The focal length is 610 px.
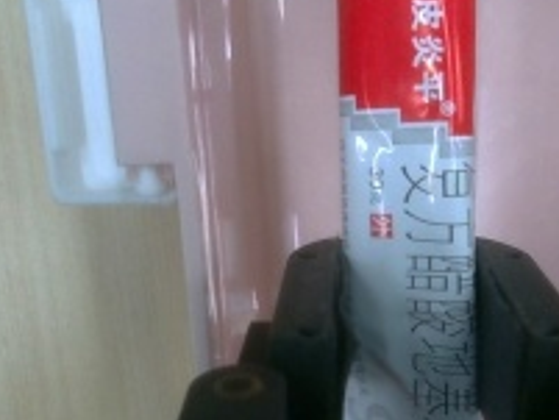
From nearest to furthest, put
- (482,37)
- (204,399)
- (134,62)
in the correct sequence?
(204,399) → (134,62) → (482,37)

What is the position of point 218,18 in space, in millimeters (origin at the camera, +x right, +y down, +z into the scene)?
(-20, -66, 216)

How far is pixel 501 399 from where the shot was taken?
0.071 m

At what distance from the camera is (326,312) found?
0.235 ft

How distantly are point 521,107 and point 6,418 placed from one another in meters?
0.226

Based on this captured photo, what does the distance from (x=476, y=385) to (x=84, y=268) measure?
0.177m

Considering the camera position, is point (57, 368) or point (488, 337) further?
point (57, 368)

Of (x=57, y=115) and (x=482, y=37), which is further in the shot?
(x=482, y=37)

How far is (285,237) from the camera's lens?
0.741 feet

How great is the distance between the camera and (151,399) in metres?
0.235

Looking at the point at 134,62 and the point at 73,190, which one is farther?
the point at 73,190

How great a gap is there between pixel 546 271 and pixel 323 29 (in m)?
0.126

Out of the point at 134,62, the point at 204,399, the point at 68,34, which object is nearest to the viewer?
the point at 204,399

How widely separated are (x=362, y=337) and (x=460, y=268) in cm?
1.7

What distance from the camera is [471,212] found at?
0.075 meters

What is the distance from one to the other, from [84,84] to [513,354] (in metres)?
0.088

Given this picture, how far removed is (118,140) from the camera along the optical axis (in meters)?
0.095

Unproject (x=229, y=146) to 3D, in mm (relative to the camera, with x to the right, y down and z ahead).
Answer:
(-17, -23, 222)

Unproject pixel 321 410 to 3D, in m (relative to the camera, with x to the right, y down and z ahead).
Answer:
(0.005, 0.023, 0.068)

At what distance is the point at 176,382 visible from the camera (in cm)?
23.4

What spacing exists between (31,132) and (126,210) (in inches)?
1.60

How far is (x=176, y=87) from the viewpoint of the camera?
0.306 feet

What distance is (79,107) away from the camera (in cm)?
11.8
